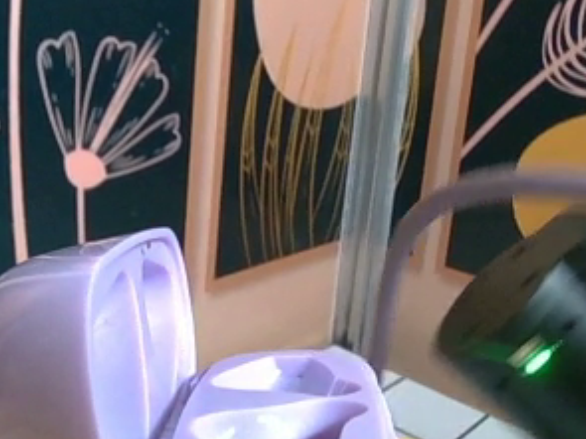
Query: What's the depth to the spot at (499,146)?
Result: 83.2 cm
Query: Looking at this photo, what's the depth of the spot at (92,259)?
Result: 7.2 cm
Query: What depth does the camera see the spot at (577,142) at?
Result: 77.9 cm
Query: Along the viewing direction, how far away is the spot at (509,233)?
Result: 84.3 cm
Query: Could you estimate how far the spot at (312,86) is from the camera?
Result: 82.3 cm
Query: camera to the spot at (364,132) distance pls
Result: 90.2 cm
